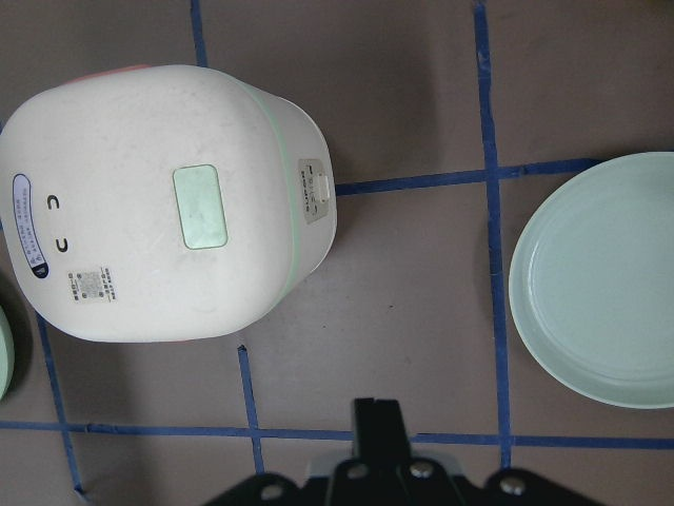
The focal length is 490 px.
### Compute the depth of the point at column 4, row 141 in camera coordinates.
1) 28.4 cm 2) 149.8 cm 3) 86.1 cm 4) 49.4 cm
1)

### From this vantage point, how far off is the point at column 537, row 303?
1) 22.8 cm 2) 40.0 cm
2)

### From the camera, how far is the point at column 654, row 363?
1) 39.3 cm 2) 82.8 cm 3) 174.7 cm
1)

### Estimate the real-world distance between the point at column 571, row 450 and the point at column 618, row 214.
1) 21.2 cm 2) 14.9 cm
1)

